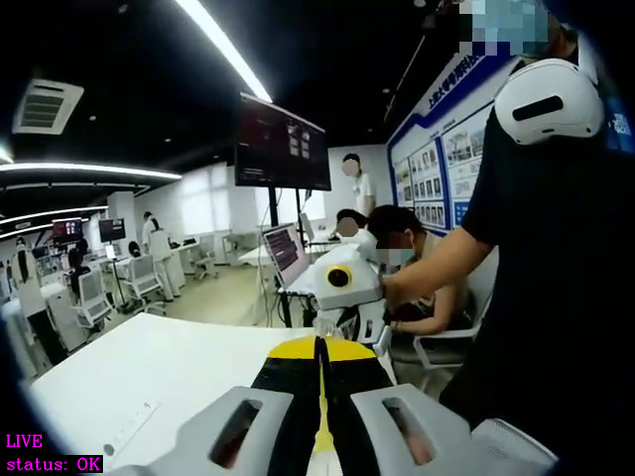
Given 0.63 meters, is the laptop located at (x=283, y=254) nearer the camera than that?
no
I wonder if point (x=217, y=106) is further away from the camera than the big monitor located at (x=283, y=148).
yes
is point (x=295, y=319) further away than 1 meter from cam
yes
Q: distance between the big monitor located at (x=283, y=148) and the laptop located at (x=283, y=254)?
about 0.43 meters
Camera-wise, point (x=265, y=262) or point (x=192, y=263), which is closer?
point (x=265, y=262)
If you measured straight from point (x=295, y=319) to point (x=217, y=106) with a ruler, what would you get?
about 3.03 meters
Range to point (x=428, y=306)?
about 0.83 meters
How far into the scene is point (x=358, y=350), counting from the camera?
about 0.08 meters
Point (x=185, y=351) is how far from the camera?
about 0.52 meters
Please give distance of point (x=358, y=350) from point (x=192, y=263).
about 4.60 meters
